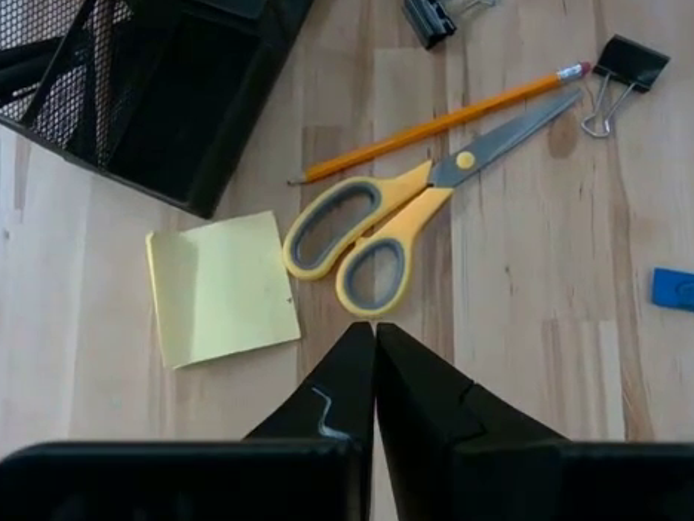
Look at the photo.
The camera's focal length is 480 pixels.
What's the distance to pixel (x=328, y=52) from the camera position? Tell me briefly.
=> Approximately 30 cm.
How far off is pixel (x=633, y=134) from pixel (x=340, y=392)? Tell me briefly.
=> About 28 cm, straight-line.
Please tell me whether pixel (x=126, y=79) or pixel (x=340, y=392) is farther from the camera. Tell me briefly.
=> The more distant is pixel (x=126, y=79).
